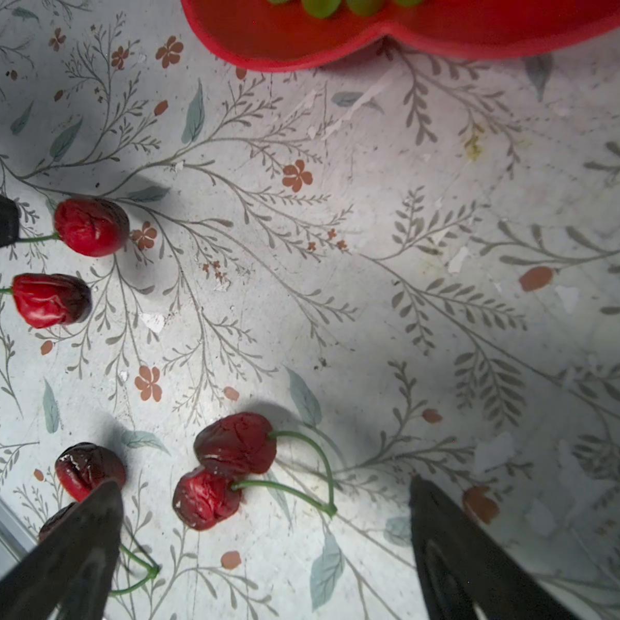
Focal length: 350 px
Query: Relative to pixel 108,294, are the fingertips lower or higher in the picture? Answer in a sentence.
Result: In the picture, the fingertips appear lower than pixel 108,294.
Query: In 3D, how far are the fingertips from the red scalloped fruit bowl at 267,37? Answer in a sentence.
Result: The straight-line distance between the gripper tips and the red scalloped fruit bowl at 267,37 is 149 millimeters.
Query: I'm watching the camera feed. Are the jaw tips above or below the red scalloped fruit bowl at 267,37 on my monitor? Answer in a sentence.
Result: The jaw tips appear below the red scalloped fruit bowl at 267,37 in the image.
